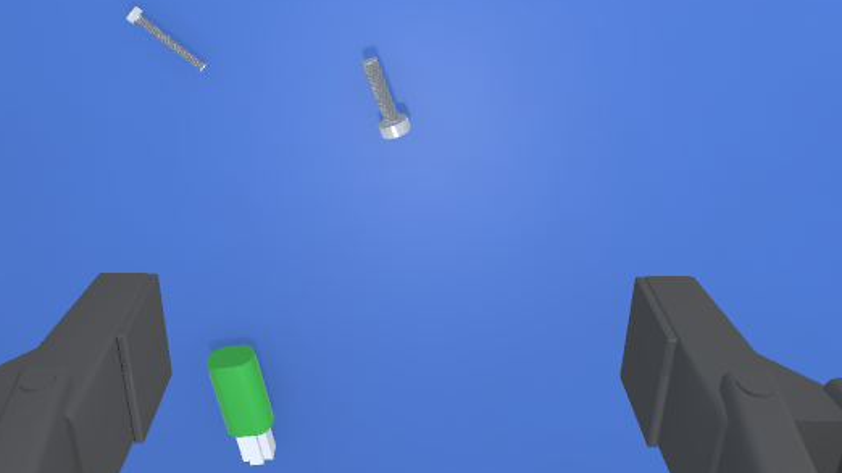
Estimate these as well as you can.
Up or down, going by the wrist camera, to point the end effector at the plug at pixel [244, 401]? Down
what in-plane offset gets the end effector aligned with the point at [539, 372] in the wrist cam view Right 5.3 cm; down 10.6 cm
Do you know how far the fingertips are from the bolt at pixel [386, 104]? 11.1 cm
Figure out if the end effector must move up or down in its own image frame to point at the bolt at pixel [163, 37]. Up
How far ahead along the tool axis is the bolt at pixel [163, 37] from the TCP? 11.4 cm
how far is the plug at pixel [244, 401] in front of gripper along the direction its pointing 10.7 cm
how far sideways is the bolt at pixel [163, 37] from the tool tip Left 7.0 cm
Would the gripper still be short of the point at [539, 372] after advancing 8 cm in the direction it points? Yes or no? Yes
